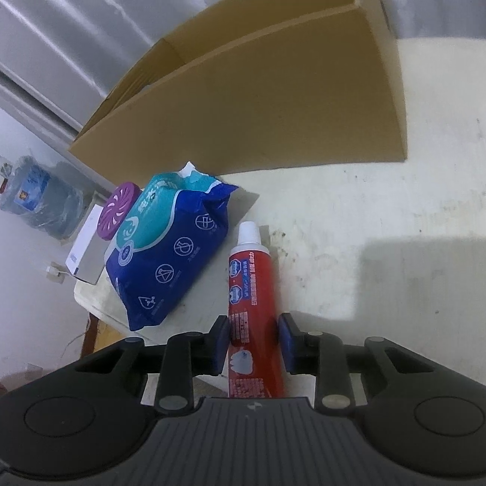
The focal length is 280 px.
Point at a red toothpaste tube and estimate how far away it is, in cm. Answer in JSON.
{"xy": [254, 353], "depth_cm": 13.1}
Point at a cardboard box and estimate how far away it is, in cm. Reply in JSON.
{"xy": [254, 85], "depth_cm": 14.8}
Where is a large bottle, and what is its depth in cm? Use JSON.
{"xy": [52, 206], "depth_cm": 89.0}
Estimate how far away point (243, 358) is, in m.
0.13
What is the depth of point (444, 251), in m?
0.14
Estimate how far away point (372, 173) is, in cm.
18.2
